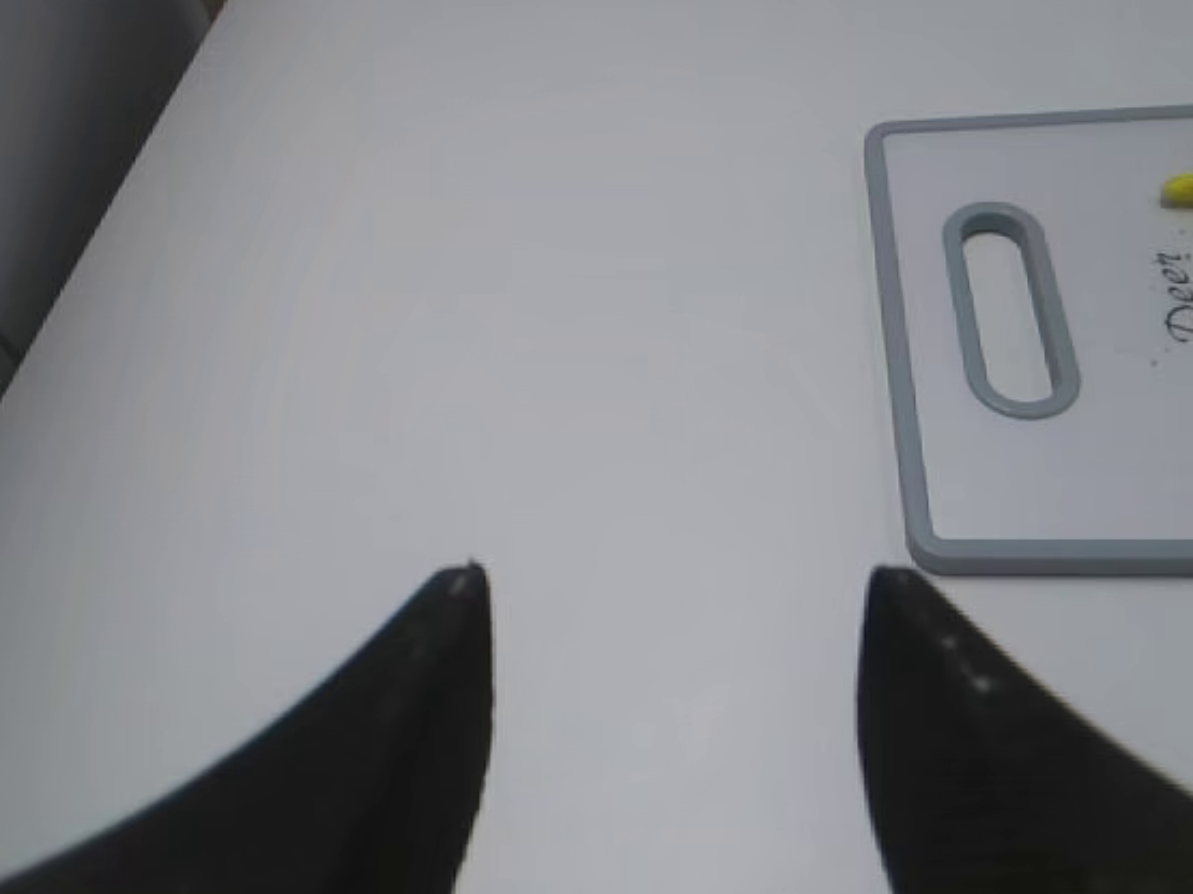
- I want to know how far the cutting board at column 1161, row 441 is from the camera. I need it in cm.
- 37.5 cm
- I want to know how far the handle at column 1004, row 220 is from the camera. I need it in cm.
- 45.1 cm
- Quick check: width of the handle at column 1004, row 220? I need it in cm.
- 4.1 cm
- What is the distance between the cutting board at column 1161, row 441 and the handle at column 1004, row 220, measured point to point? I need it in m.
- 0.121 m
